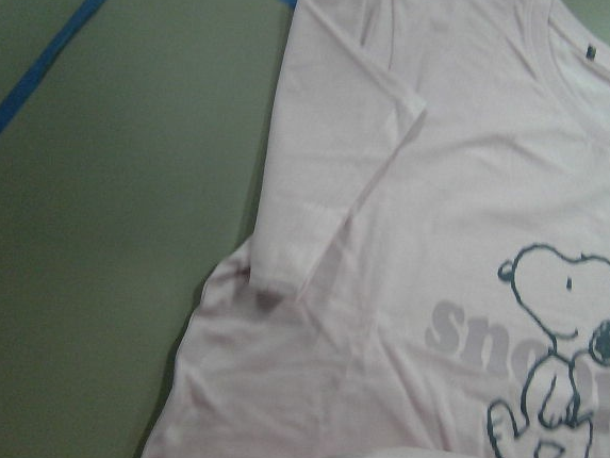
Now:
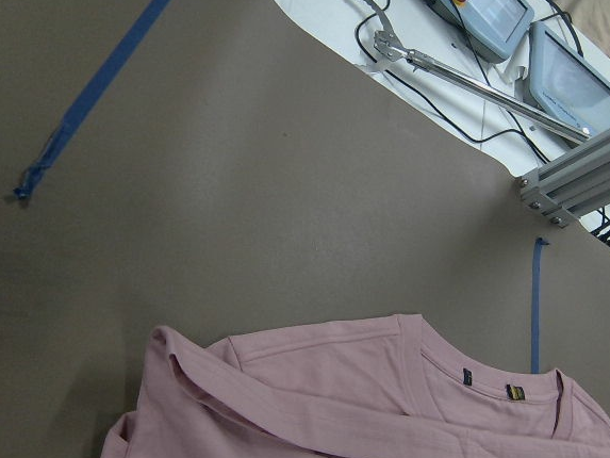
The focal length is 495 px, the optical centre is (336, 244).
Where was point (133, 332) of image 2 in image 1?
out of view
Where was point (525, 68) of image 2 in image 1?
out of view
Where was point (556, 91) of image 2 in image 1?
out of view
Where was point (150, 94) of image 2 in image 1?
out of view
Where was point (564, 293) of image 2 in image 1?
out of view
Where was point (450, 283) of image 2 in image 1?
out of view
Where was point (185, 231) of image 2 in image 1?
out of view
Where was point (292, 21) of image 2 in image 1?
out of view
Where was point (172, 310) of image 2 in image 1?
out of view
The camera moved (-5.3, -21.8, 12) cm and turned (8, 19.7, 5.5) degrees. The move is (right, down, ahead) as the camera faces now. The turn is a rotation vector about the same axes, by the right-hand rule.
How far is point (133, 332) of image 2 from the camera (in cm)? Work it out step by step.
Match in image 1: out of view, so can't triangulate
Depth by eye ≈ 26.5 cm
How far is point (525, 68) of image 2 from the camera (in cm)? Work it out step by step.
Match in image 1: out of view, so can't triangulate
Depth by eye ≈ 81.6 cm
